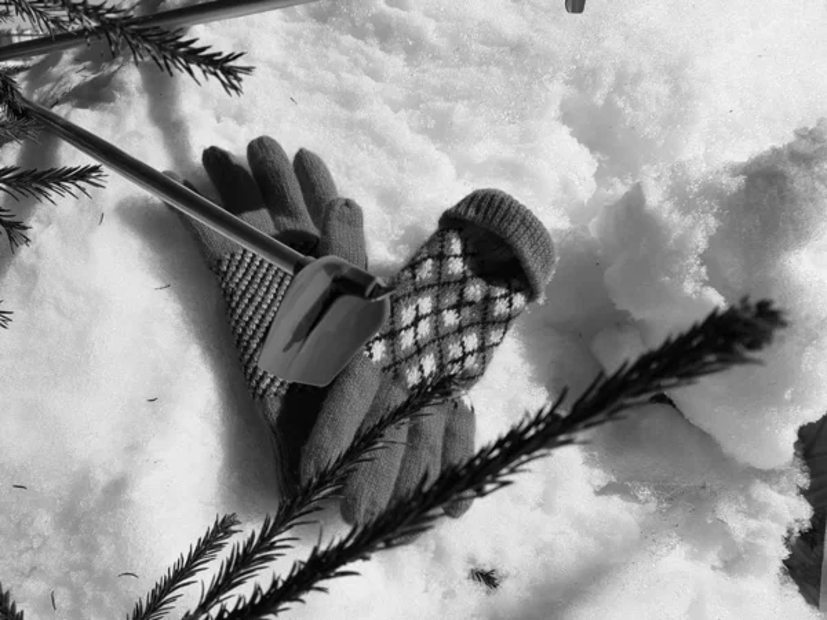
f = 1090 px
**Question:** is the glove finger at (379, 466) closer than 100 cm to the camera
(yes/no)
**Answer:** yes

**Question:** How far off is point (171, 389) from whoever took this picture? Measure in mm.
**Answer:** 656 mm

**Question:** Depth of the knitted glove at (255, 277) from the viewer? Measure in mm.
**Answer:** 666 mm

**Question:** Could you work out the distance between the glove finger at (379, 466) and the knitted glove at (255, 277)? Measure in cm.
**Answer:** 13.8 cm

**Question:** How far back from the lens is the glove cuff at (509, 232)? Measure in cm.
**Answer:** 66.4 cm

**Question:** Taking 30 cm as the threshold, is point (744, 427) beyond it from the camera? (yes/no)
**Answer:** yes

